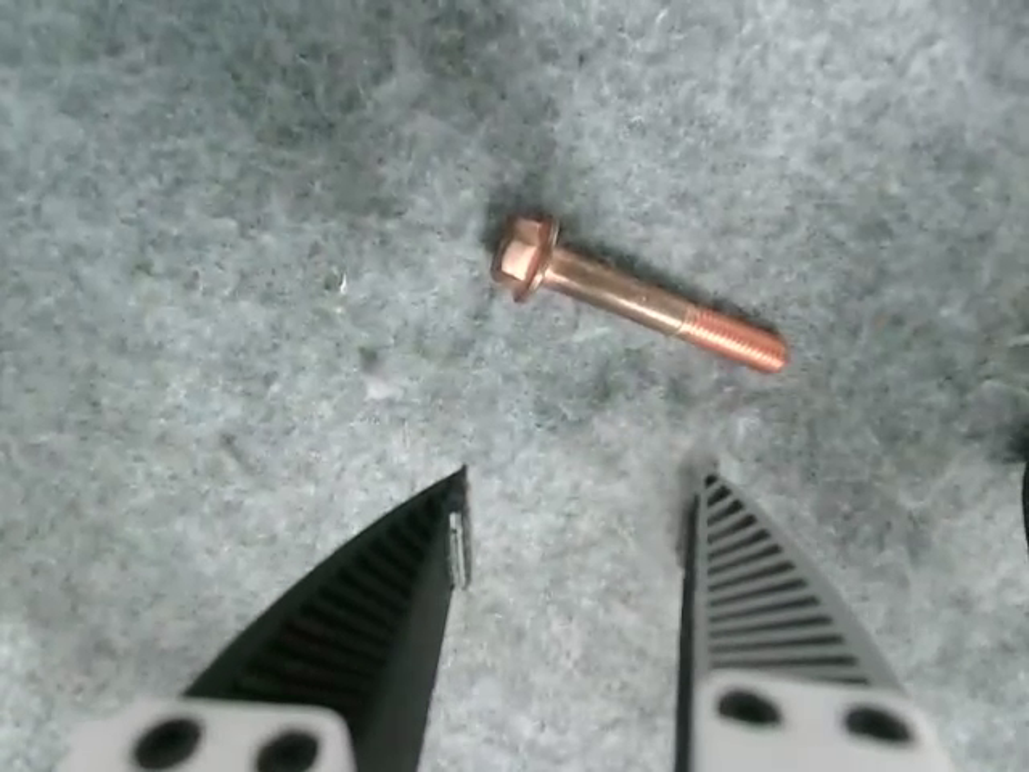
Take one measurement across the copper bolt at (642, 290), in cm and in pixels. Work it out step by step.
True span ≈ 6.2 cm
Edge pixels: (498, 249), (747, 320)
Span in the image = √((747 − 498)² + (320 − 249)²) = 259 px
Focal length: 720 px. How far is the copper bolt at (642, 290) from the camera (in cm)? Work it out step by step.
Depth = focal length × true span / span in the image = 720 × 6.2 / 259 = 17.2 cm
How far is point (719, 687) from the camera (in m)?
0.073
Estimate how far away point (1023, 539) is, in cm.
18.8
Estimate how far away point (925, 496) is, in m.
0.184
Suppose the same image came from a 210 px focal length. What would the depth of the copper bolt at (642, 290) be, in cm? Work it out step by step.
Depth = focal length × true span / span in the image = 210 × 6.2 / 259 = 5.0 cm
